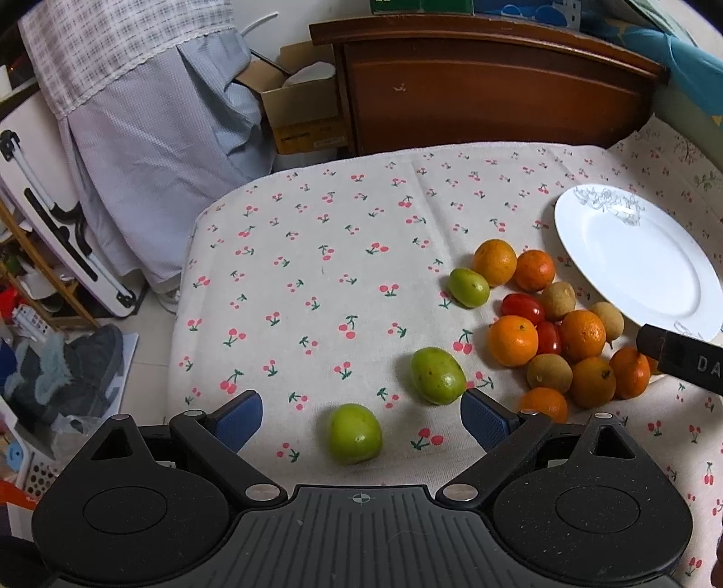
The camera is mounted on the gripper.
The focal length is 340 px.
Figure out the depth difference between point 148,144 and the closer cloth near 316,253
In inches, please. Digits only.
5.1
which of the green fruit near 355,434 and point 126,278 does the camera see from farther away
point 126,278
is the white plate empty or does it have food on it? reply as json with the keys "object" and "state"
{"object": "white plate", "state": "empty"}
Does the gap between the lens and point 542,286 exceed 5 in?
yes
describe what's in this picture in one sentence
a black gripper with blue fingertips reaches over a table covered in a cherry-print cloth, with green, orange, red and brown fruits scattered next to a white plate.
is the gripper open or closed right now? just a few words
it's open
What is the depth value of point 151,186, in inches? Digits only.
18.0
